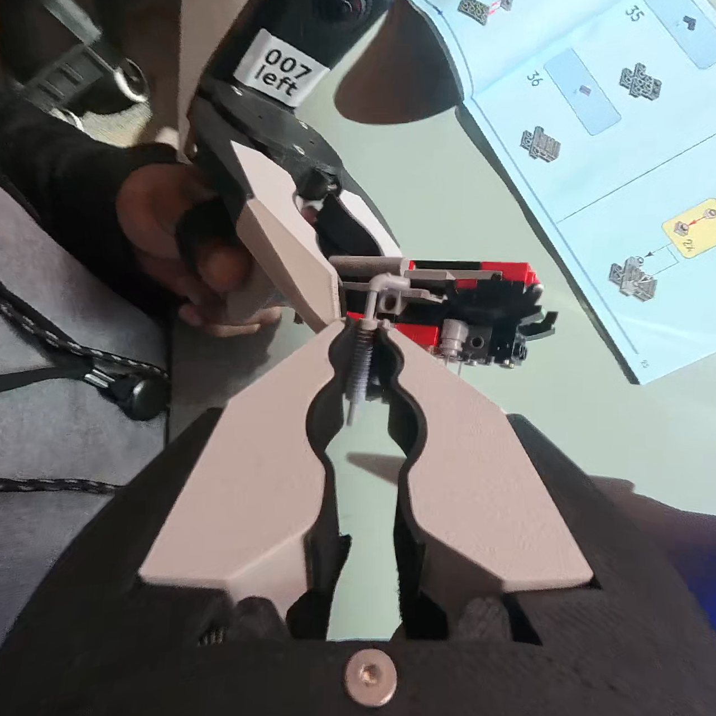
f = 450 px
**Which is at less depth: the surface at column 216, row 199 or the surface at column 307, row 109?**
The surface at column 216, row 199.

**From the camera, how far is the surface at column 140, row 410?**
30.1 cm.

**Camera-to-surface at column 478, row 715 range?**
4.6 cm.

